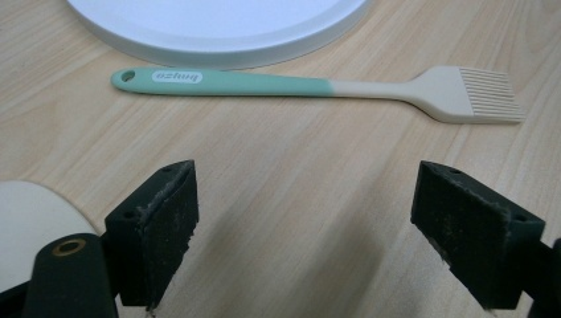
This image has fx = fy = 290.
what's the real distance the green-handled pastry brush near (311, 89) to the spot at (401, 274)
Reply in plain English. The green-handled pastry brush near (311, 89) and the spot at (401, 274) sit about 9.1 cm from each other.
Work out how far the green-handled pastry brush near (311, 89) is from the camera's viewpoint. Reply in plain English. The green-handled pastry brush near (311, 89) is at a depth of 14.2 cm.
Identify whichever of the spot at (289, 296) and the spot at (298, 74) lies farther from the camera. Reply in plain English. Of the spot at (289, 296) and the spot at (298, 74), the camera is farther from the spot at (298, 74).
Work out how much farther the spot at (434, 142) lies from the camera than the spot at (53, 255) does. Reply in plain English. In this image, the spot at (434, 142) is behind the spot at (53, 255) by roughly 8.1 cm.
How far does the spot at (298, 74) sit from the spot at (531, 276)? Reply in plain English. The real-world distance between the spot at (531, 276) and the spot at (298, 74) is approximately 12.3 cm.
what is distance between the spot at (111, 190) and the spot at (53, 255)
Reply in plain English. The vector from the spot at (111, 190) to the spot at (53, 255) has a length of 7.2 cm.
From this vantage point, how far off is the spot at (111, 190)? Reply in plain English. Looking through the camera, the spot at (111, 190) is about 12.3 cm away.
